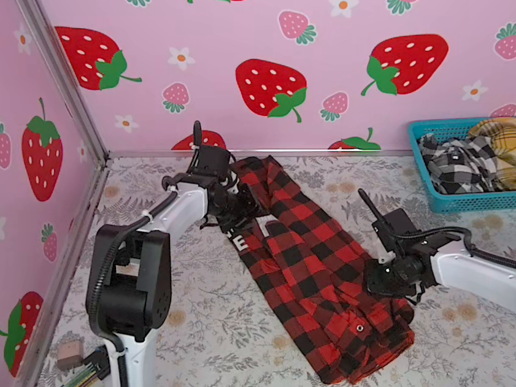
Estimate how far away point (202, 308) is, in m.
0.949
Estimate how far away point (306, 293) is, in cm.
95.5
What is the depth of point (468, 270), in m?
0.609
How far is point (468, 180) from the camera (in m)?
1.052
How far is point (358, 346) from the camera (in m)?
0.877
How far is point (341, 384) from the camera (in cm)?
84.9
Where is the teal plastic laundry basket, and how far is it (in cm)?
(468, 163), 108.6 cm
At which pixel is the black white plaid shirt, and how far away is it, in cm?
(456, 165), 107.1 cm
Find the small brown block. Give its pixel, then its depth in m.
(69, 353), 0.864 m
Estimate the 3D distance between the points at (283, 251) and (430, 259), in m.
0.391
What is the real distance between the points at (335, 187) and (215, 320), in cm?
45.4
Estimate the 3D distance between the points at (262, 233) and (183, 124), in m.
0.393
